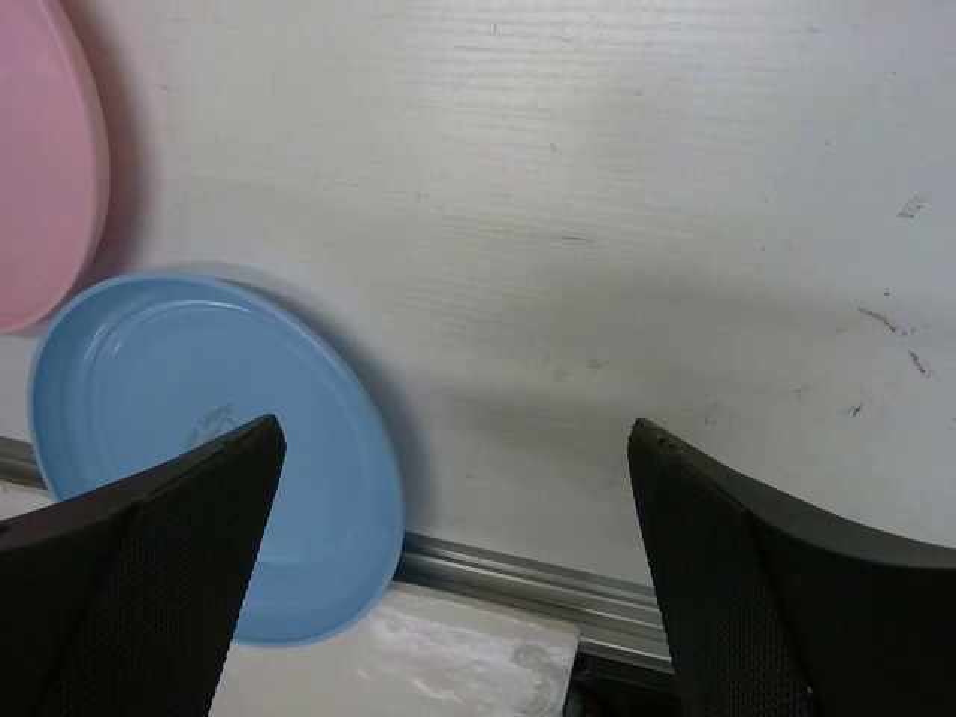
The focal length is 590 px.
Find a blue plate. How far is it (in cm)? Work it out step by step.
Position in the image: (157, 362)
Edge pixels: (57, 314), (390, 576)
Span in pixels = sqrt((390 - 57)**2 + (576 - 314)**2) = 424 px
Real span ~ 19.3 cm
Distance = focal length * real span / span in pixels = 590 * 19.3 / 424 = 26.9 cm
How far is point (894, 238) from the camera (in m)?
0.195
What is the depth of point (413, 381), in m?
0.260
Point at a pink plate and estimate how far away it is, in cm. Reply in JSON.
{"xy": [54, 163], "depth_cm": 25.8}
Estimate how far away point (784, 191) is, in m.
0.198
